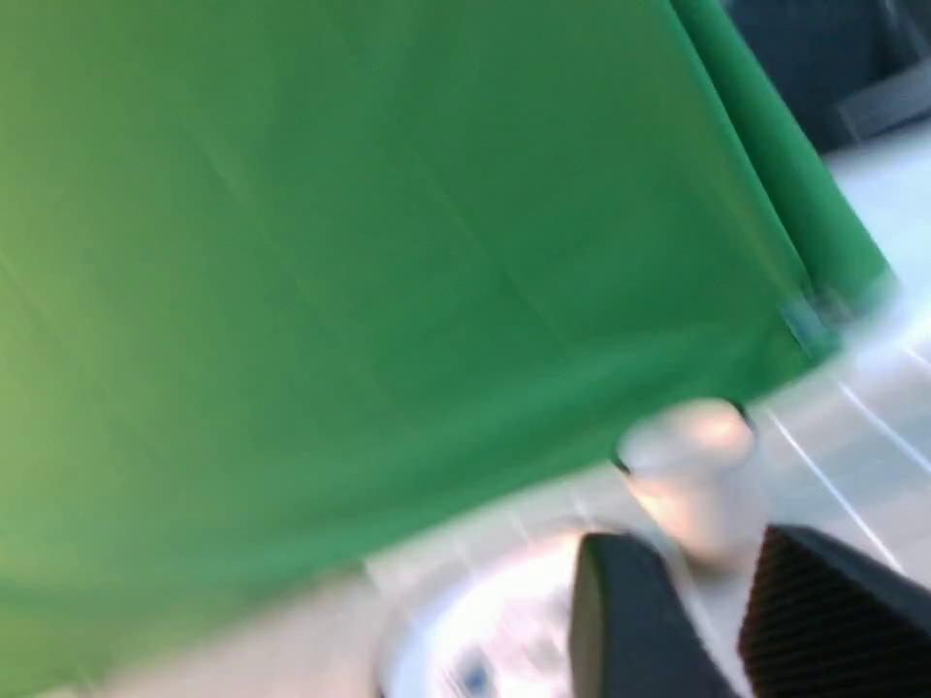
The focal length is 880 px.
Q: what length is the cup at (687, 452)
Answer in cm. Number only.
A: 10
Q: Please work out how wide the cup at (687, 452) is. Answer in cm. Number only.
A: 7
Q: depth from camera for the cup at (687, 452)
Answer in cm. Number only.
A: 50
